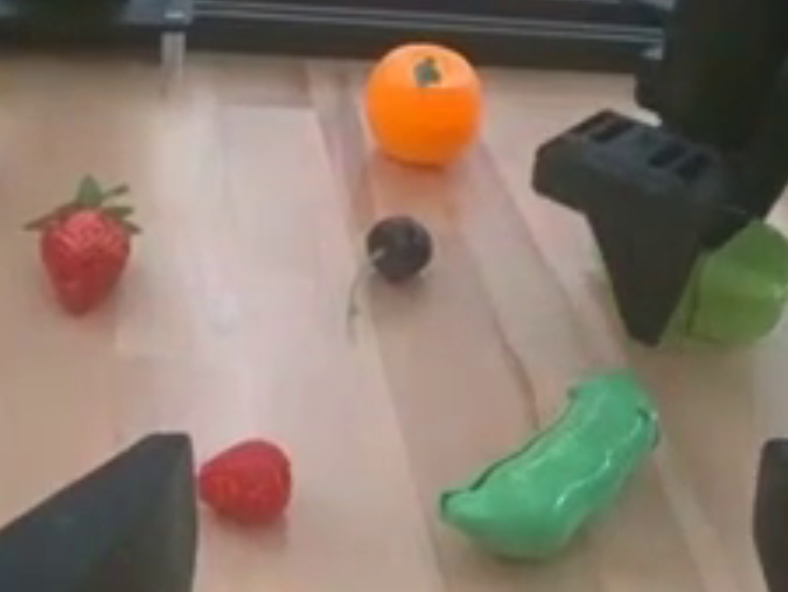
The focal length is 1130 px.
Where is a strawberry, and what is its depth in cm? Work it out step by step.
Position in the image: (85, 232)
Endpoints: (51, 275), (128, 209)
Size in pixels = √((128 - 51)² + (275 - 209)²) = 101 px
Real size ≈ 3.7 cm
Depth = focal length · real size / size in pixels = 1130 · 3.7 / 101 = 41.4 cm
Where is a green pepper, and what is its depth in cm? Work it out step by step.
Position in the image: (551, 485)
Endpoints: (532, 440), (595, 515)
Size in pixels = √((595 - 532)² + (515 - 440)²) = 98 px
Real size ≈ 2.9 cm
Depth = focal length · real size / size in pixels = 1130 · 2.9 / 98 = 33.4 cm
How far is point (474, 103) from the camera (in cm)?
50.6
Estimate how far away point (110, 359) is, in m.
0.388
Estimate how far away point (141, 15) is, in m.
0.559
